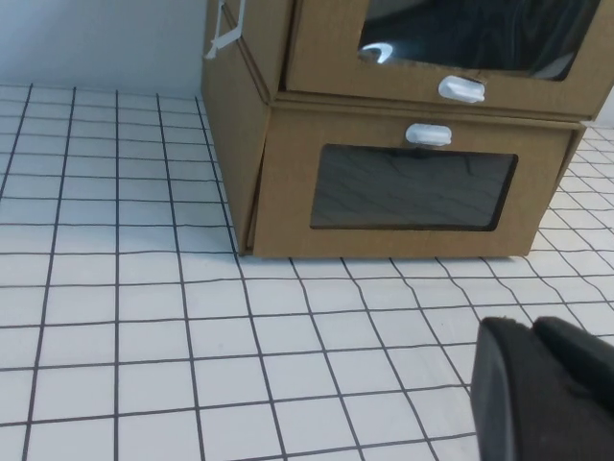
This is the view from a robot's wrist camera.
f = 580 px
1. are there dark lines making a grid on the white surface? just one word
yes
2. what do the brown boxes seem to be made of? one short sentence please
they look like they're made of cardboard.
3. Which object has the greater depth, pixel (67, 416) or the shoe box seen at (432, 48)?
the shoe box seen at (432, 48)
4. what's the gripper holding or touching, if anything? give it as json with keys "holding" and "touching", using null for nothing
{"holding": null, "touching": null}
5. From where this photo was taken, how far away is pixel (82, 295) in centimeters? No need to be exact.
~41 cm
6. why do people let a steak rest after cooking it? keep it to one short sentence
resting helps the meat hold on to its juices when you cut it.
